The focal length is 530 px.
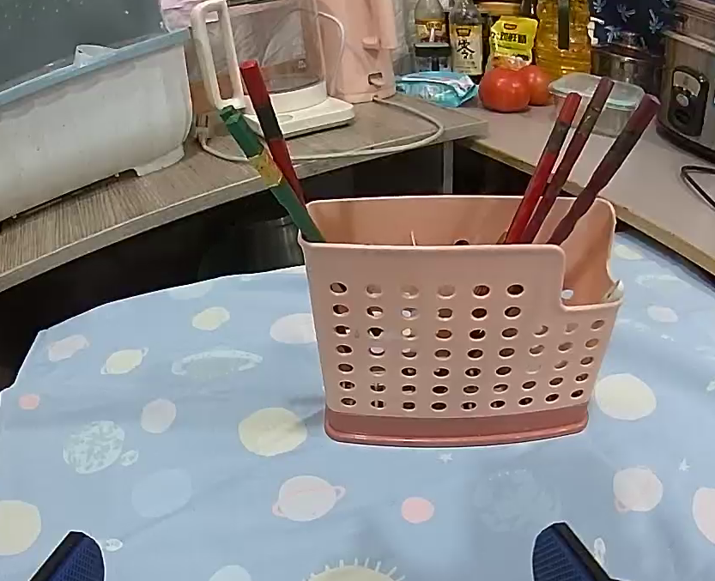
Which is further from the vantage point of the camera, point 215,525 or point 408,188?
point 408,188

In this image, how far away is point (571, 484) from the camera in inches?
11.76

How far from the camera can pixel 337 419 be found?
341 millimetres

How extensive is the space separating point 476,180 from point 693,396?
1.976 ft

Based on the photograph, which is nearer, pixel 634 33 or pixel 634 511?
pixel 634 511

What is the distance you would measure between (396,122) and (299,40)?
1.055ft

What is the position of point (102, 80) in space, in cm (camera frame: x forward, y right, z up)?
(53.5, -28.7, 25.8)

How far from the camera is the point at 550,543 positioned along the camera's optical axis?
0.099 m

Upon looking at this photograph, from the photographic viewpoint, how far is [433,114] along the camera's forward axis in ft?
2.498

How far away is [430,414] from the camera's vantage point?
0.326 meters

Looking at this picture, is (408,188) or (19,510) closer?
(19,510)

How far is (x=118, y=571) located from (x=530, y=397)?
280mm

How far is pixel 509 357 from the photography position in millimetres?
299

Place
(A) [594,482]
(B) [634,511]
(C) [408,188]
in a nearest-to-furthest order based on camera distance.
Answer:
1. (B) [634,511]
2. (A) [594,482]
3. (C) [408,188]

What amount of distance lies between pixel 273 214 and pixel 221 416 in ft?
1.561

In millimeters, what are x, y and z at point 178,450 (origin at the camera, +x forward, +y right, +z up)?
(340, -124, -109)

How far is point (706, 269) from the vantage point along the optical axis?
477 millimetres

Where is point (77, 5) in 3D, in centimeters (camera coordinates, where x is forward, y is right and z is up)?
(62.6, -39.5, 44.5)

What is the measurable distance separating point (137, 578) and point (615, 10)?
136.3 cm

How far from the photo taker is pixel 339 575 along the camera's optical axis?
0.259m

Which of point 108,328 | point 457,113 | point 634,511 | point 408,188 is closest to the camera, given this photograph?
point 634,511

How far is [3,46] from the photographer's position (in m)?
0.614

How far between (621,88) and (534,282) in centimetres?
72.7
